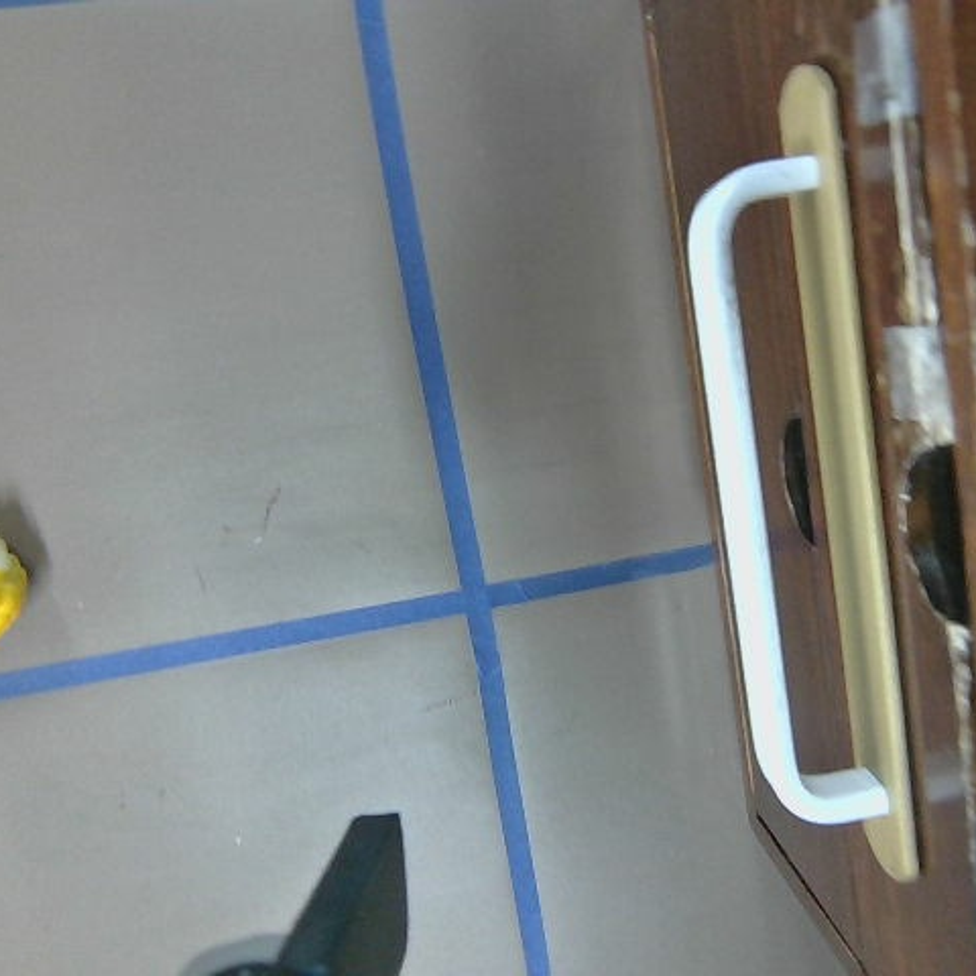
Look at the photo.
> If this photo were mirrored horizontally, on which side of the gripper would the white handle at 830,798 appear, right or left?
Left.
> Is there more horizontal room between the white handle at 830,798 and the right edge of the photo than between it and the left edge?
No.
